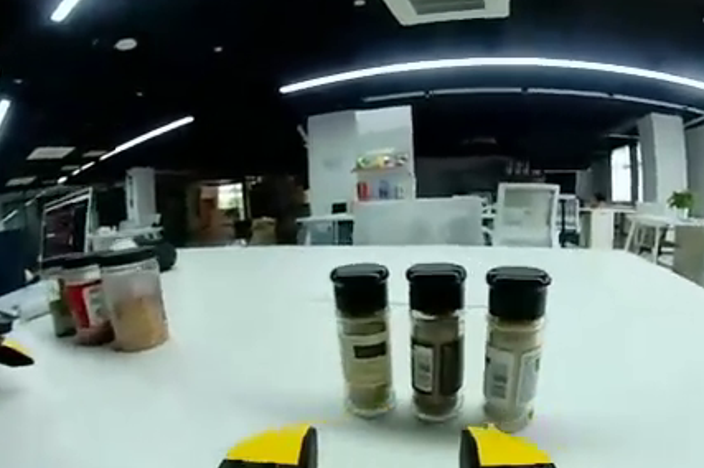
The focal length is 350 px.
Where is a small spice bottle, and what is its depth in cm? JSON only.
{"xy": [436, 282], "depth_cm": 21.0}
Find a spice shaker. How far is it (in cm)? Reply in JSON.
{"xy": [363, 313], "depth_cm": 22.4}
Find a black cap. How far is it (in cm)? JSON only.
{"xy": [516, 289], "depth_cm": 19.2}
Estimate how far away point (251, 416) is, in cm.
23.9
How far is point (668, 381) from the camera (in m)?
0.23
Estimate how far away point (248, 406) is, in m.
0.25
